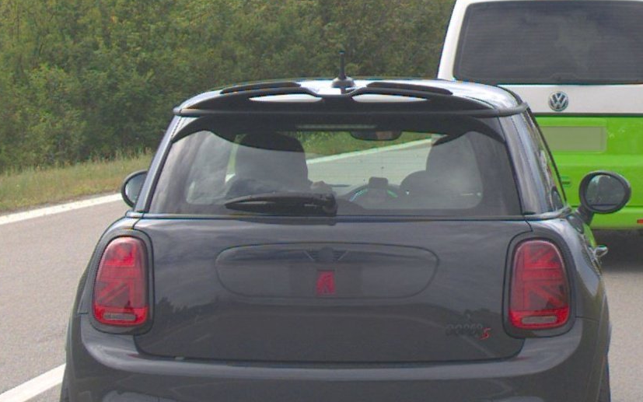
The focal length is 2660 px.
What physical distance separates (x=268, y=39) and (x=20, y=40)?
19.8ft

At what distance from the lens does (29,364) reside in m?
13.1

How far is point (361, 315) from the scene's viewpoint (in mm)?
7958

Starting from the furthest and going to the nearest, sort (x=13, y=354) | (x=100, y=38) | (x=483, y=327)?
1. (x=100, y=38)
2. (x=13, y=354)
3. (x=483, y=327)

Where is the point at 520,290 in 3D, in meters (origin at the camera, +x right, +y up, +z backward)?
(0.59, -0.26, -7.87)

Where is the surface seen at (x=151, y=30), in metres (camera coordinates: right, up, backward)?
(-3.02, 3.00, -47.15)

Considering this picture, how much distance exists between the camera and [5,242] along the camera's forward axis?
68.0ft

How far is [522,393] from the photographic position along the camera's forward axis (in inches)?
305

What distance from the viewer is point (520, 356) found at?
25.7ft

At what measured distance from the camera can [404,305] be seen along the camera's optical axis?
796cm

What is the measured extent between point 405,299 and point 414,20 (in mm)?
44525

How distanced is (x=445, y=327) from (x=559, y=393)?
0.38 meters

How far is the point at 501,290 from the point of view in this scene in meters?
7.86

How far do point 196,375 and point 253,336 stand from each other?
0.73 ft

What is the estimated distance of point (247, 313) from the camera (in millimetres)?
7919

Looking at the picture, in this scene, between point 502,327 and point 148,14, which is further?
point 148,14

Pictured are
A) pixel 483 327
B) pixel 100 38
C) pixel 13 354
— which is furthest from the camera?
pixel 100 38

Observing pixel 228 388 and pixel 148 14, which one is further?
pixel 148 14

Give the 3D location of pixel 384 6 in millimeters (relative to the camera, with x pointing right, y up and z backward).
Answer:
(1236, 3786, -52155)

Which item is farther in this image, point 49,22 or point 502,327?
point 49,22

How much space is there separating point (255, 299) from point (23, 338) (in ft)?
22.0

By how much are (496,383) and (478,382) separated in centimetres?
11

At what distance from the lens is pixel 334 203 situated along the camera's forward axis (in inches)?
381
